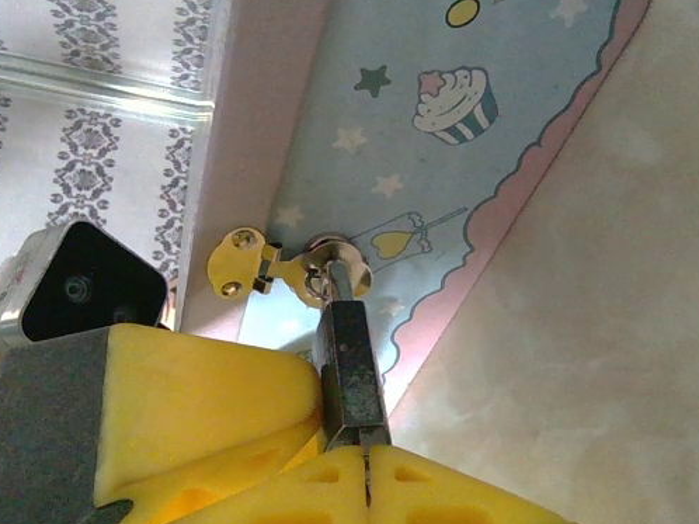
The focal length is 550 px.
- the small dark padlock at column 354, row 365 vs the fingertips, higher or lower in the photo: higher
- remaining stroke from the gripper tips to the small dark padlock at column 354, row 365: 17 millimeters
